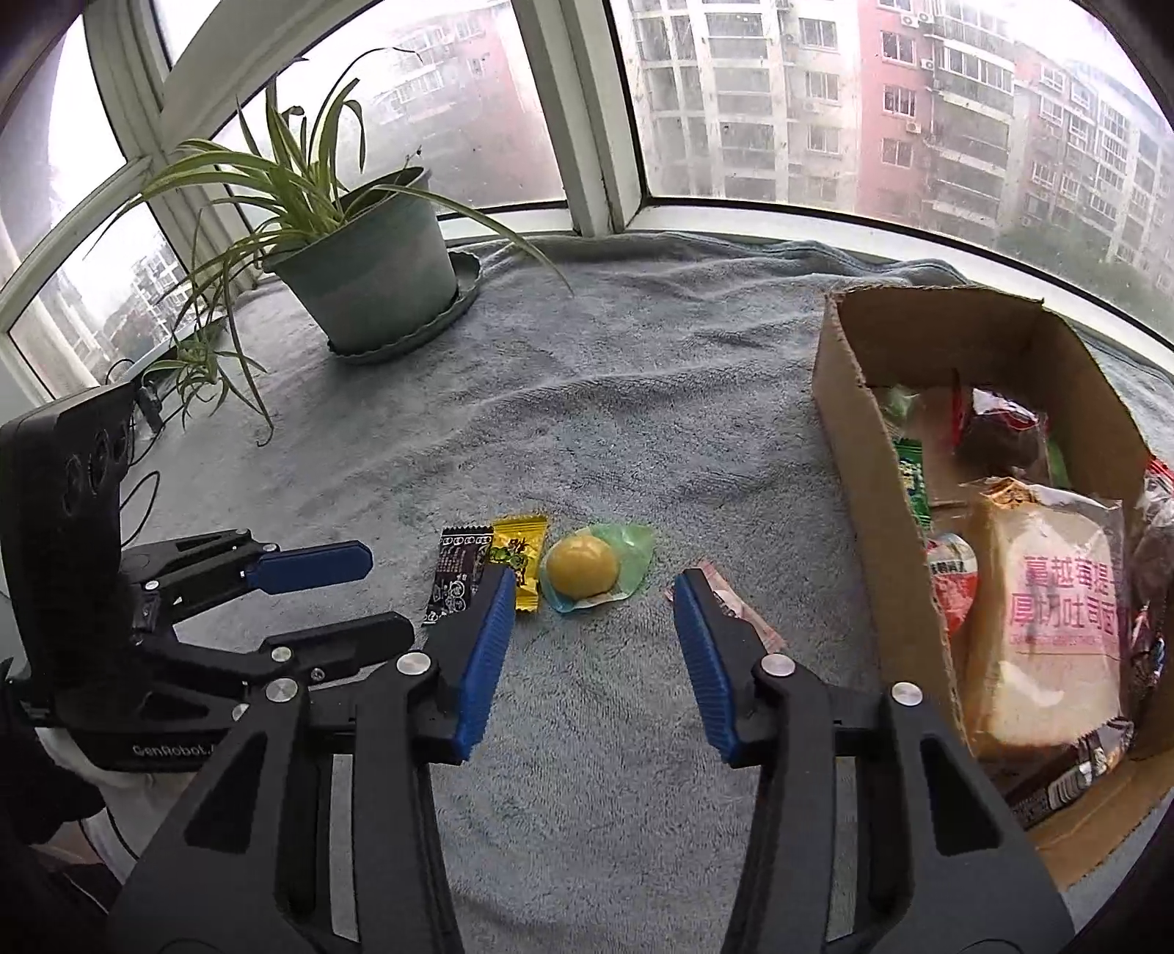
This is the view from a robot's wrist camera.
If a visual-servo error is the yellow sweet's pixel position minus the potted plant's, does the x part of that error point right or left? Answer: right
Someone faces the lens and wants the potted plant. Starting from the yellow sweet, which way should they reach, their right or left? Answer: right
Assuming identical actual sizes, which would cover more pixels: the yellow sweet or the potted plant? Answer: the yellow sweet
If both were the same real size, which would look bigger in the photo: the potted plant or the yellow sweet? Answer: the yellow sweet
